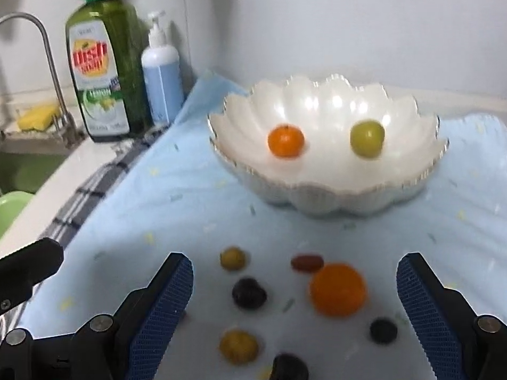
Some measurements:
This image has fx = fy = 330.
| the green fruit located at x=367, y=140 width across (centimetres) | 4.4 |
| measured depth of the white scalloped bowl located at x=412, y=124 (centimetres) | 42.1 |
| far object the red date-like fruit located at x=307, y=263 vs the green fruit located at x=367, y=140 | green fruit |
